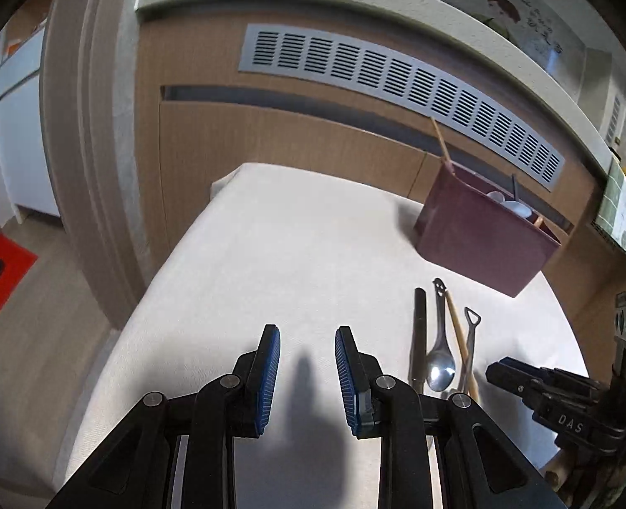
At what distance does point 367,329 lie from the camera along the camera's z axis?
193mm

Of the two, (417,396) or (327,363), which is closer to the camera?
(417,396)

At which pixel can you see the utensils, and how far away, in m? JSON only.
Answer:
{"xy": [440, 342], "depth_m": 0.192}

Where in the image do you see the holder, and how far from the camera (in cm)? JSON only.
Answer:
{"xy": [484, 238], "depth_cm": 24.1}

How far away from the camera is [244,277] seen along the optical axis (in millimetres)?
206

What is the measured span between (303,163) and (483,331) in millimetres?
337

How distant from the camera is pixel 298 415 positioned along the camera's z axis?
0.434ft

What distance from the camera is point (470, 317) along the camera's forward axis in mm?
228

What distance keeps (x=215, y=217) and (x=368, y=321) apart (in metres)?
0.183

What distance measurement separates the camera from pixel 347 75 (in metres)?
0.290

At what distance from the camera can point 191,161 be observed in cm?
38.8

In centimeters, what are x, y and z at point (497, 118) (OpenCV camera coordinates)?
(29.0, -21.7, 28.4)

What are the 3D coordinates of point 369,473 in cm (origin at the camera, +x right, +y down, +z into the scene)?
(3.5, 12.9, 10.9)

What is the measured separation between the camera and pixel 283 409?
13.3 centimetres

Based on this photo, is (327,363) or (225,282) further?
(225,282)

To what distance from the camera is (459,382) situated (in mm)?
167

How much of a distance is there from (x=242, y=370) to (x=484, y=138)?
43.8cm

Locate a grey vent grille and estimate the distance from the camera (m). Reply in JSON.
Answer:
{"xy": [409, 92], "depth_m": 0.292}

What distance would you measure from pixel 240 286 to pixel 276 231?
0.269 ft
